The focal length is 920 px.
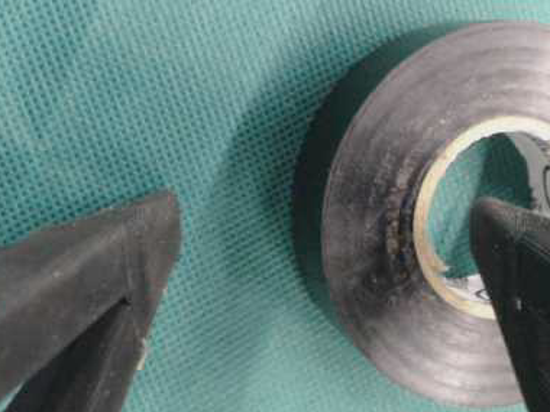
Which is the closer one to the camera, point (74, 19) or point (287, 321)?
point (74, 19)

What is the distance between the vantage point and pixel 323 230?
0.154 metres

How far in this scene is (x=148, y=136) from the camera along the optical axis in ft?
0.526

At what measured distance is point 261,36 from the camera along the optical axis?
16.2 cm

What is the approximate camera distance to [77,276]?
12.3 cm

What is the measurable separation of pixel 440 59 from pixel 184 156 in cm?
4.7

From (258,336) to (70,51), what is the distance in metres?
0.063

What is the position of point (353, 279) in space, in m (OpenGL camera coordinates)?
(0.013, -0.013, -0.158)

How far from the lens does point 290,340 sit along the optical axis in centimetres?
17.7

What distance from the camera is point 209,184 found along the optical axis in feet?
0.543

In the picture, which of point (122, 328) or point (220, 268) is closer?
point (122, 328)

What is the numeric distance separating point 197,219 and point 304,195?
0.065 ft

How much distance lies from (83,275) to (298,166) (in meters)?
0.055

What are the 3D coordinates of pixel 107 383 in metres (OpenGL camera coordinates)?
(-0.025, -0.027, -0.140)

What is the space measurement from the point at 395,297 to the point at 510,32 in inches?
1.95

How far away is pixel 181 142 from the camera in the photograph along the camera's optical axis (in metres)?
0.162

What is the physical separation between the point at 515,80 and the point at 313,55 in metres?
0.036

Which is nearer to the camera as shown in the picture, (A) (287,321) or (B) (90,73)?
(B) (90,73)

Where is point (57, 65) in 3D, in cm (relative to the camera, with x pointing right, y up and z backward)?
(-3.6, 2.3, -15.3)

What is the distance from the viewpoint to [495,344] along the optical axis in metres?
0.169

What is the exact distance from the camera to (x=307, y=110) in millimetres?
168
